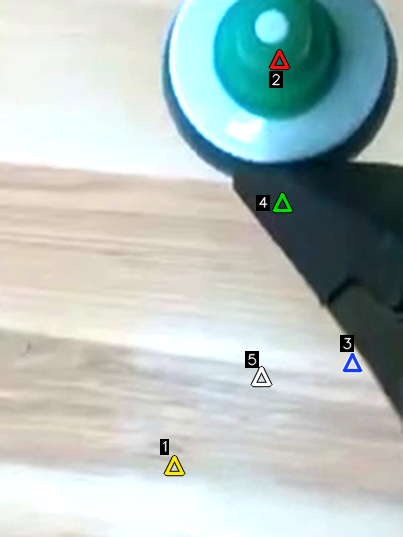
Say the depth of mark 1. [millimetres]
About 201 millimeters

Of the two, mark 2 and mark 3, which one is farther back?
Mark 3

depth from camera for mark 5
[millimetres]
About 196 millimeters

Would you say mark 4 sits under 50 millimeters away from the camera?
No

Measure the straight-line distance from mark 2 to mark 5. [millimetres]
About 121 millimeters

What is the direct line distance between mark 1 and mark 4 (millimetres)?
About 127 millimeters

